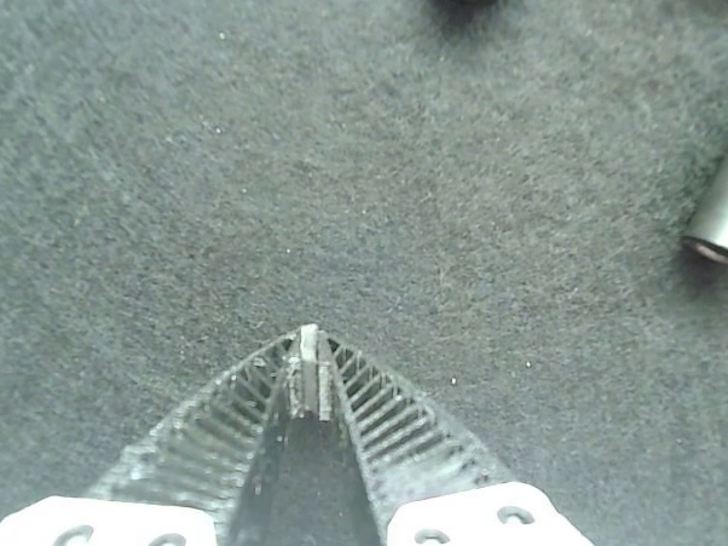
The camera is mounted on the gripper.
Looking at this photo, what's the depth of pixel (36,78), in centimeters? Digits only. 11.9
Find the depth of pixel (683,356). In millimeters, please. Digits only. 124
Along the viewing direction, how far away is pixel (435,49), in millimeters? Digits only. 118
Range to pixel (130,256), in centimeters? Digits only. 12.2
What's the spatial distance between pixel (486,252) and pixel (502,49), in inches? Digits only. 1.7
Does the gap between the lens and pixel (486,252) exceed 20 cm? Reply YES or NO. NO
